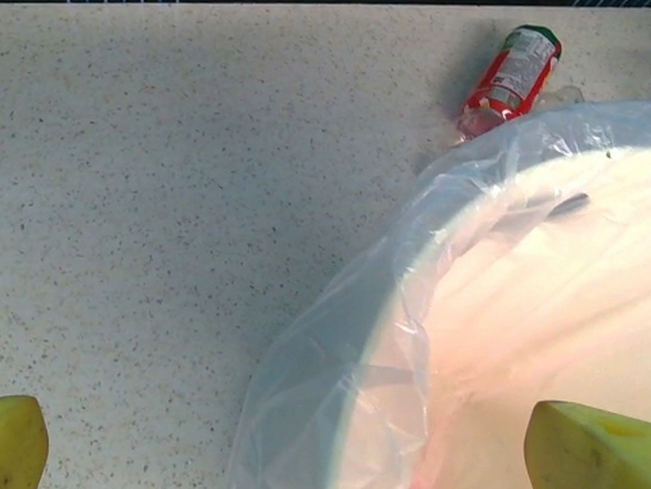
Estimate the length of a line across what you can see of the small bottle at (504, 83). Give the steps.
Physical size ≈ 5.4 cm
Endpoints: (486, 71), (533, 101)
Apparent size = √((533 - 486)² + (101 - 71)²) = 56 px
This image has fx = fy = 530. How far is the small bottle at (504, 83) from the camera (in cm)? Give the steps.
Distance from the camera = focal length × physical size / apparent size = 530 × 5.4 / 56 = 51.1 cm
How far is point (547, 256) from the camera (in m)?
0.236
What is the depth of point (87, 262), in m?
0.433
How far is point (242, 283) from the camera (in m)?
0.448
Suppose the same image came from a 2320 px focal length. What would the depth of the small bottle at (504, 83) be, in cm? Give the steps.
Distance from the camera = focal length × physical size / apparent size = 2320 × 5.4 / 56 = 223.7 cm
